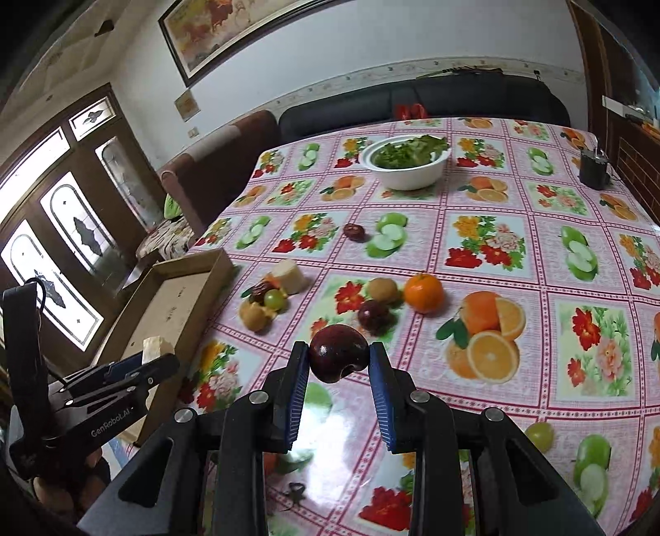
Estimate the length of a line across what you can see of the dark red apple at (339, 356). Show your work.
Actual size ≈ 2.5 cm
Opposite edges: (325, 326), (348, 375)
Size in pixels = √((348 - 325)² + (375 - 326)²) = 54 px
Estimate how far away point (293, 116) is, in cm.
143.7
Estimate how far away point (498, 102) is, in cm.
88.2
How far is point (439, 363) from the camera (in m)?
0.187
